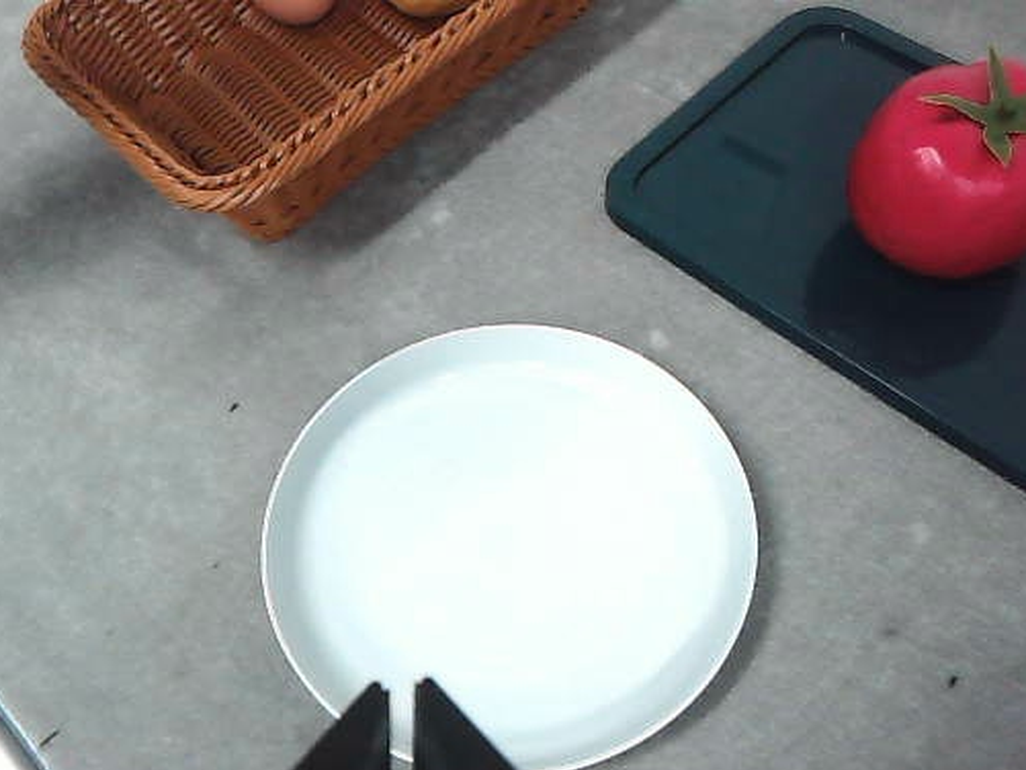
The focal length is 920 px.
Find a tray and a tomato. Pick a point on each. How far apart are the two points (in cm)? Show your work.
Tray: at (750, 195), depth ≈ 41.4 cm
Tomato: at (953, 162), depth ≈ 33.0 cm
Gap in the image plane ≈ 4.3 cm
Depth gap = 41.4 - 33.0 = 8.4 cm
Straight-line distance = sqrt(gap in the image plane^2 + depth gap^2) = sqrt(4.3^2 + 8.4^2) = 9.4 cm
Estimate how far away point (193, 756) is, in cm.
35.2
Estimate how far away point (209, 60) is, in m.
0.51
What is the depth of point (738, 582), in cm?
33.3
